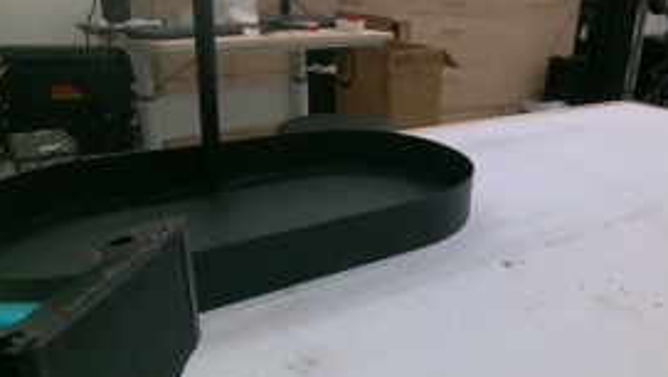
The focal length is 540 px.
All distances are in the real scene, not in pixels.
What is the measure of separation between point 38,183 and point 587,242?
32.5 cm

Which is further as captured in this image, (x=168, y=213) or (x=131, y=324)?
(x=168, y=213)

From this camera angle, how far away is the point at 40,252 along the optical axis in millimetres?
308

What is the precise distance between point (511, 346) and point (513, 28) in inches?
126.54

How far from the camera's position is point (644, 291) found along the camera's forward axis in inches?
9.76

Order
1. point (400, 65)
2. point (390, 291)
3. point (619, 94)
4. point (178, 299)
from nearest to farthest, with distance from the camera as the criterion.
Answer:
point (178, 299) → point (390, 291) → point (619, 94) → point (400, 65)

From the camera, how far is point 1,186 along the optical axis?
12.72 inches

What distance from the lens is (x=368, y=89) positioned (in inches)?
98.85

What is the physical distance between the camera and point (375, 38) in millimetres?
1731

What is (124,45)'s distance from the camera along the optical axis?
150.0 cm

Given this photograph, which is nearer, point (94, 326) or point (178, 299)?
point (94, 326)

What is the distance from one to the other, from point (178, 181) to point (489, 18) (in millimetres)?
2975

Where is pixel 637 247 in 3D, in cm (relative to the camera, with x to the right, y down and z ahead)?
(17.6, 3.4, 29.1)

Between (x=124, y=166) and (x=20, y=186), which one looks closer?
(x=20, y=186)

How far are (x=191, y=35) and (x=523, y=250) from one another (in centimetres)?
136.9

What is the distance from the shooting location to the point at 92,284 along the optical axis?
0.230 feet

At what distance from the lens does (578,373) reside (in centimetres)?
19.5

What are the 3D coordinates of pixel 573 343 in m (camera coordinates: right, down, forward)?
(0.100, 0.065, 0.212)

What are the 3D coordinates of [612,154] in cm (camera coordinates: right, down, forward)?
(25.5, -3.2, 46.5)

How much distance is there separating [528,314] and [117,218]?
0.822ft

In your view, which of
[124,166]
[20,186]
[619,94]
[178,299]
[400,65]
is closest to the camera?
[178,299]

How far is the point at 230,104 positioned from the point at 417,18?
128.2cm

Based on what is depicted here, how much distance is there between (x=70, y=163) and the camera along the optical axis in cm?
34.3
